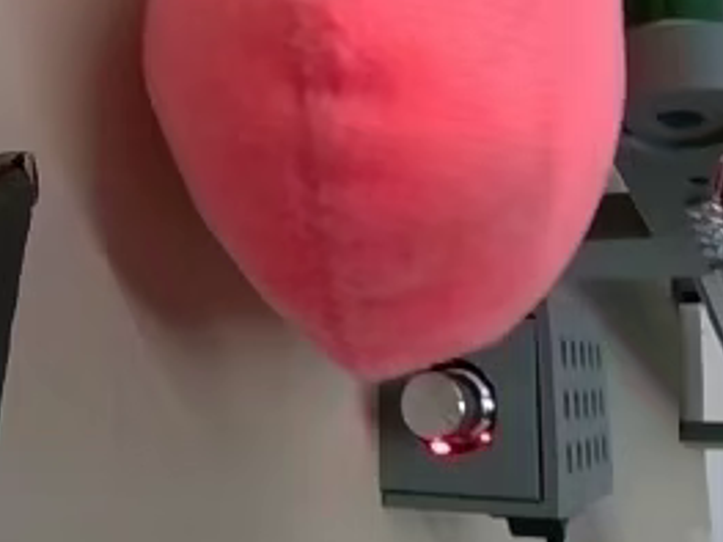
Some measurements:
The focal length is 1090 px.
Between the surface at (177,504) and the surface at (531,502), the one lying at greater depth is the surface at (531,502).
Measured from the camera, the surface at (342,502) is 19.2 cm away.
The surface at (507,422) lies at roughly 20.4 cm from the camera.
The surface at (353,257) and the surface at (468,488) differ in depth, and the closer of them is the surface at (353,257).
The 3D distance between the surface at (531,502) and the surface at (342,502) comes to 3.6 cm.
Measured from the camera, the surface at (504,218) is 10.9 cm away.
